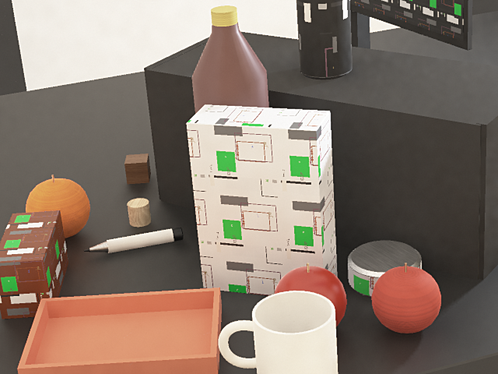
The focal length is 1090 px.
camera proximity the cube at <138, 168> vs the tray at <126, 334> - the tray
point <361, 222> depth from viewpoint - 133 centimetres
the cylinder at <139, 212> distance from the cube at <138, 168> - 14 centimetres
